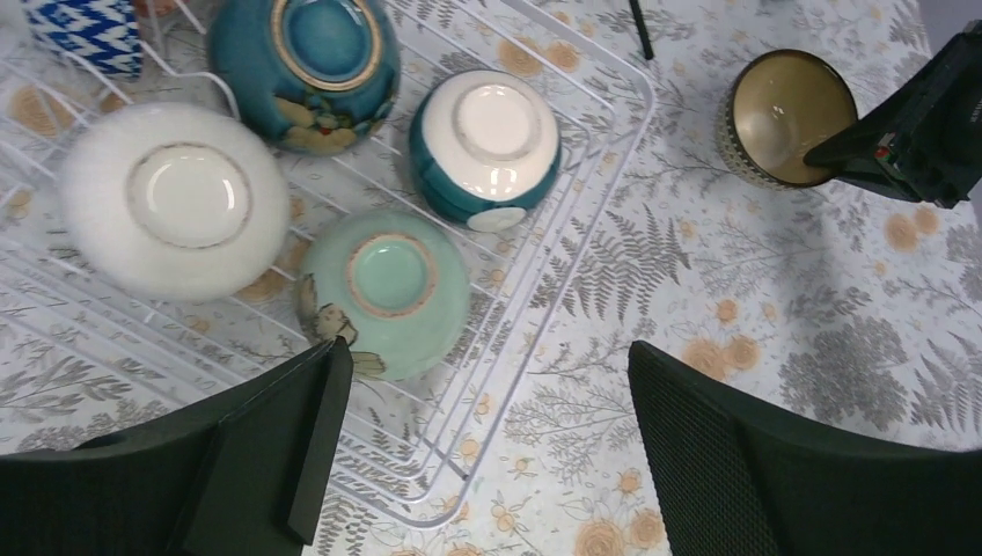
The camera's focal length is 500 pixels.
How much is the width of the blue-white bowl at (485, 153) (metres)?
Best guess: 0.102 m.

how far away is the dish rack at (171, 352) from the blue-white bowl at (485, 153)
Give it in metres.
Close to 0.249 m.

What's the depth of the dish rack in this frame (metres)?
The dish rack sits about 0.333 m away.

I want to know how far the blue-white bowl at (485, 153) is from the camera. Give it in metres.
Depth: 0.317 m.

